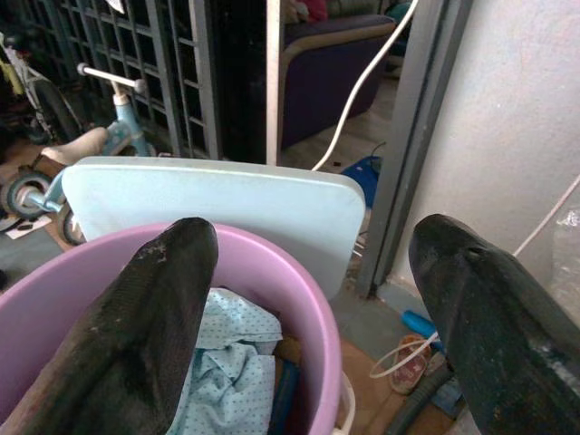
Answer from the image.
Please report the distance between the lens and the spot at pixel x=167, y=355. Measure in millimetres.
68 millimetres or so.
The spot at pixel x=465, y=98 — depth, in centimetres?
Estimated at 65.9 centimetres.
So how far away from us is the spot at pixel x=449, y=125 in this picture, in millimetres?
Somewhere near 701 millimetres.
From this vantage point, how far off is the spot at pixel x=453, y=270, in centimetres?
7.9 centimetres.
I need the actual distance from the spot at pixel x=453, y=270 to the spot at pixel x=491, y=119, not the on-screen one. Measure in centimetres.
Around 67.4 centimetres.
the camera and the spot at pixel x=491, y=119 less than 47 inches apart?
yes
